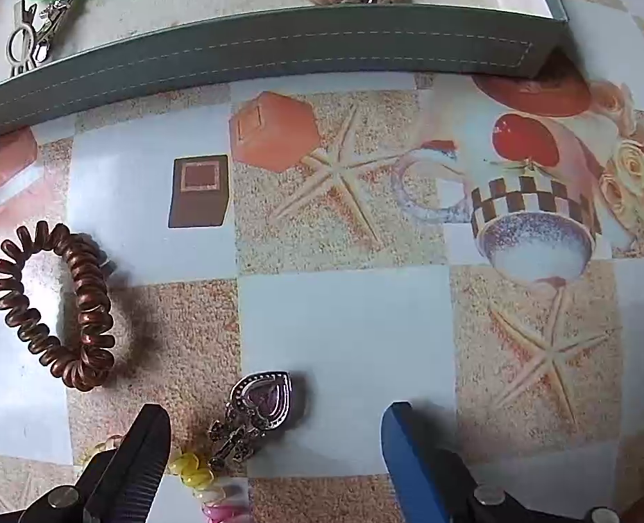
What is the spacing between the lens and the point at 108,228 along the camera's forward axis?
137 mm

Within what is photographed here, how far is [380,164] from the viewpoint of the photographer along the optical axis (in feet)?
0.452

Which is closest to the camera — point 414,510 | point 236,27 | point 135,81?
point 414,510

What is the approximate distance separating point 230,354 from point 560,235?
0.118m

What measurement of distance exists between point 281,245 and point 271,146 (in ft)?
0.114

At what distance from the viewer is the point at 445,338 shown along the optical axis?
0.417 ft

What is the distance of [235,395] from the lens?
121 millimetres

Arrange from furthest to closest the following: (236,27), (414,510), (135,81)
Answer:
1. (135,81)
2. (236,27)
3. (414,510)

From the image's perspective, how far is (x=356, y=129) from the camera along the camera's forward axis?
141 mm

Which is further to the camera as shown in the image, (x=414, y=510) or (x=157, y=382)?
(x=157, y=382)

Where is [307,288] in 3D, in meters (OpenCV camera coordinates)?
(-0.004, 0.008, 0.131)

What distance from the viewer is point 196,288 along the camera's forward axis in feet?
0.434

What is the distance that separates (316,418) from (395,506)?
0.039 m

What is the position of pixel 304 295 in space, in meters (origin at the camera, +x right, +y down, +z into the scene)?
(-0.005, 0.011, 0.131)

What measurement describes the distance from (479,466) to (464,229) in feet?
0.249

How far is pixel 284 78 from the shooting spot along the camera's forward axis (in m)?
0.145

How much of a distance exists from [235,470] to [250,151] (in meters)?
0.105

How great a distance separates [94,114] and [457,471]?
0.567ft

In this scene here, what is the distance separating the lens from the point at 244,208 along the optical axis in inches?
5.38

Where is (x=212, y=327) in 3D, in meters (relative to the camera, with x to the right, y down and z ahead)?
(-0.035, 0.020, 0.130)

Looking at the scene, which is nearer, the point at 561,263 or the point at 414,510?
the point at 414,510

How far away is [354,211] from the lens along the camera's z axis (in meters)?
0.135
